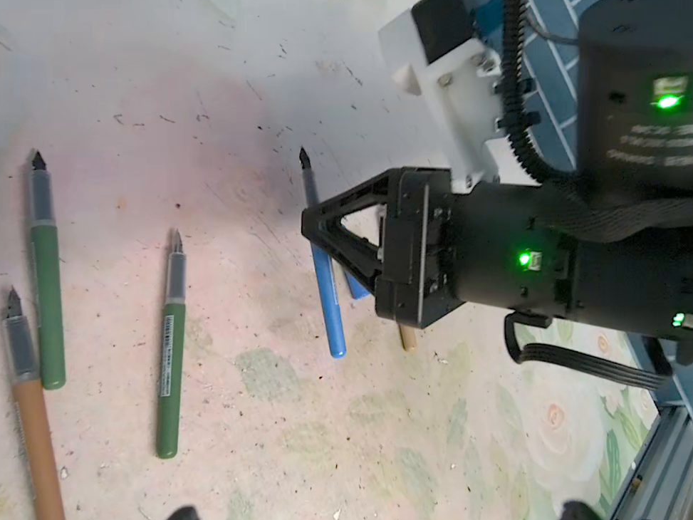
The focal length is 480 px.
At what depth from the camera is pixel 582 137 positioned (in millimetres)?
143

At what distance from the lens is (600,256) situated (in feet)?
0.54

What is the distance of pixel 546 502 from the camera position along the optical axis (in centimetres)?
42.7

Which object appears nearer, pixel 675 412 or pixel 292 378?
pixel 292 378

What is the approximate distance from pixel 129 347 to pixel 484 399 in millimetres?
290

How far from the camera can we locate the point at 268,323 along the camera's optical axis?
32.8cm

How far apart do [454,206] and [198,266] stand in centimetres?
17.7

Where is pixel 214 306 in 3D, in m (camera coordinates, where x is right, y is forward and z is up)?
(-0.082, 0.310, -0.027)

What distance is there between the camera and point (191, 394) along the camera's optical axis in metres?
0.29

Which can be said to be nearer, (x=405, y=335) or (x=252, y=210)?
(x=252, y=210)

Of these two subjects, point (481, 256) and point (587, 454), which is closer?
point (481, 256)

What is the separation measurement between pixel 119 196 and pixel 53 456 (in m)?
0.13

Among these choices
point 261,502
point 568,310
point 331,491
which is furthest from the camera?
point 331,491

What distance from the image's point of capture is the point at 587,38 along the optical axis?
0.424ft

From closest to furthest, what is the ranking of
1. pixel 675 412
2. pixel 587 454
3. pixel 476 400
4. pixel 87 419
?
pixel 87 419, pixel 476 400, pixel 587 454, pixel 675 412

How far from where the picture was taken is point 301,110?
1.301 feet

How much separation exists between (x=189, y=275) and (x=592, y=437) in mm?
434

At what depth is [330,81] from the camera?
42.6 centimetres

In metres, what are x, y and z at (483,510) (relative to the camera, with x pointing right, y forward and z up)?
(0.112, 0.384, -0.187)

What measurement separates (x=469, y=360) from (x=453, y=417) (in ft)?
0.17

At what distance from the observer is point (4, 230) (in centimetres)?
26.0

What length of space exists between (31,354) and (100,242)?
65 millimetres

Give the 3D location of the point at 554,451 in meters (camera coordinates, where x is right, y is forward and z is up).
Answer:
(0.201, 0.452, -0.172)
